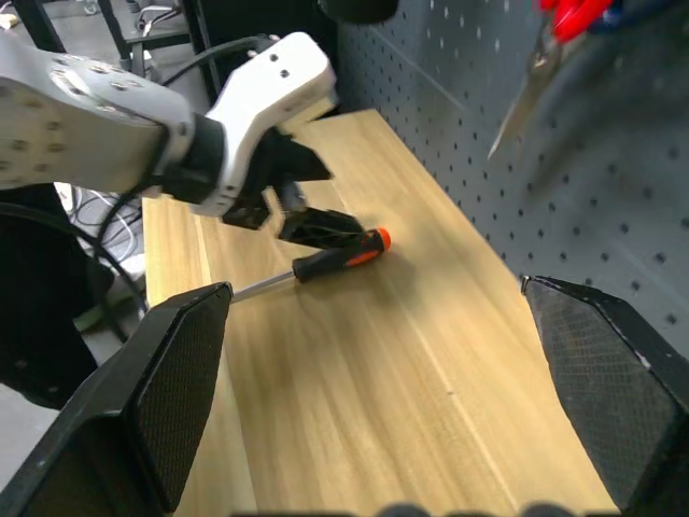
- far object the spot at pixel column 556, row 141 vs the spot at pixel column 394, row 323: The spot at pixel column 394, row 323.
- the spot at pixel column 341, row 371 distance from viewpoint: 30cm.
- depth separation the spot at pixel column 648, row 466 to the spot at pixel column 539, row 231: 24cm.
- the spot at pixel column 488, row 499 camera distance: 24cm.
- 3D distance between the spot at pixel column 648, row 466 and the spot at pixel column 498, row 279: 29cm.
